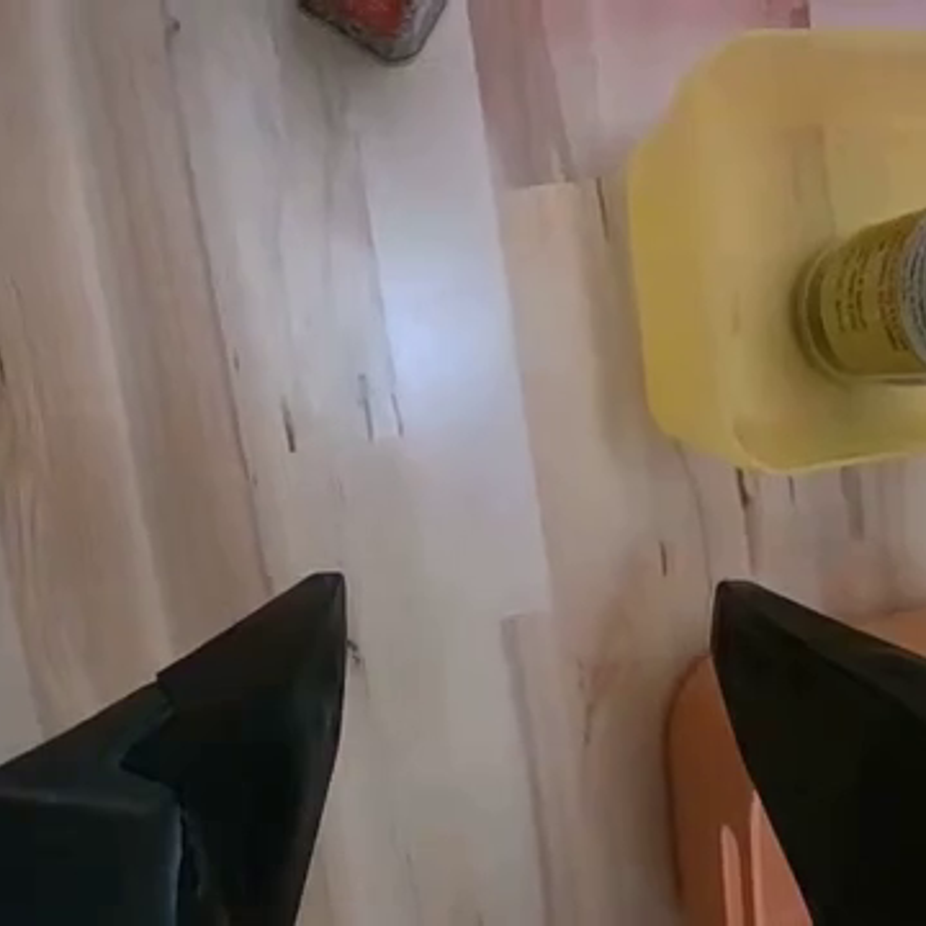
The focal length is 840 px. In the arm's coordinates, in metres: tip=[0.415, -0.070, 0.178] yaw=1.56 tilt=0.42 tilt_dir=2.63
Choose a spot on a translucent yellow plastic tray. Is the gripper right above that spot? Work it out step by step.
Translucent yellow plastic tray: at (754, 284)
Spot straight below the gripper: (378, 524)
Error right in the picture ≈ 0.140 m
Error up in the picture ≈ 0.090 m
Picture right, in the arm's axes = (cos(yaw), sin(yaw)) = (cos(1.56), sin(1.56)) = (0.011, 1.000)
Picture up, in the arm's axes = (-sin(yaw), cos(yaw)) = (-1.000, 0.011)
Move = error right * picture right + error up * picture up = 0.140 * (0.011, 1.000) + 0.090 * (-1.000, 0.011) = (-0.088, 0.141) m
Target = tip + move = (0.415, -0.070) + (-0.088, 0.141) = (0.327, 0.071) m
Distance to move = sqrt((-0.088)^2 + 0.141^2) = 0.166 m
Lined up (within 0.02 m)? 0.166 >= 0.02, so no
